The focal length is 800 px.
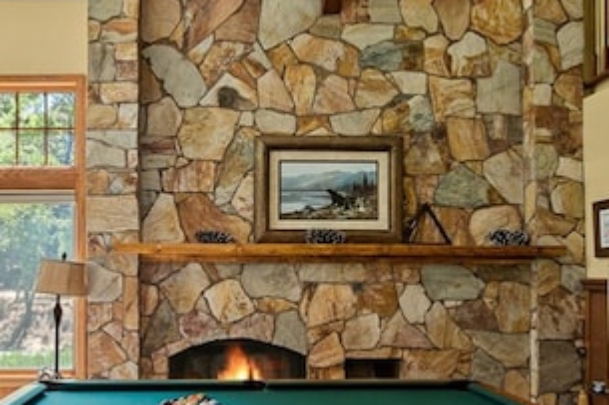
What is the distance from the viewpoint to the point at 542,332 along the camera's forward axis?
19.1 feet

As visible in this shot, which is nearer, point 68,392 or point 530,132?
point 68,392

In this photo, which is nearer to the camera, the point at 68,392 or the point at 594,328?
the point at 68,392

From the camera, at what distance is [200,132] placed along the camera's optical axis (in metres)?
5.91

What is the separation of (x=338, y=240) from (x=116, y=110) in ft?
6.01

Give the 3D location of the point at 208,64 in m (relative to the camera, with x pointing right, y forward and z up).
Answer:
(-0.71, 5.95, 1.02)

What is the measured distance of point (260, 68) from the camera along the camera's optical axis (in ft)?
19.7

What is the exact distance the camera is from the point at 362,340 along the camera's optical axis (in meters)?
5.87

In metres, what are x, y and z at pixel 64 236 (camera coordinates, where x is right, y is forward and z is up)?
(-1.86, 6.07, -0.26)

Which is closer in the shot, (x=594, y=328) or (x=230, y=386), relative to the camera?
(x=230, y=386)

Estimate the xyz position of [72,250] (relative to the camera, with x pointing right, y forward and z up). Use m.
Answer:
(-1.80, 6.07, -0.37)

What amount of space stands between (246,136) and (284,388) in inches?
97.9

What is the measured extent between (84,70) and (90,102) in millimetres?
630

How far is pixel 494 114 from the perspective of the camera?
20.3 ft

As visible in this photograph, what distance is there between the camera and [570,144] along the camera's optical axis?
598cm

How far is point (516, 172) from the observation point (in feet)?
20.3

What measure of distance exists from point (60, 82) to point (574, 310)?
4136mm

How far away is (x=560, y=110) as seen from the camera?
600 centimetres

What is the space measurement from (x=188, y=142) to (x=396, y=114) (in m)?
1.55

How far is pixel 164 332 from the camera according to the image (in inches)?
225

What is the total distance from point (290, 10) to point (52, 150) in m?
2.11
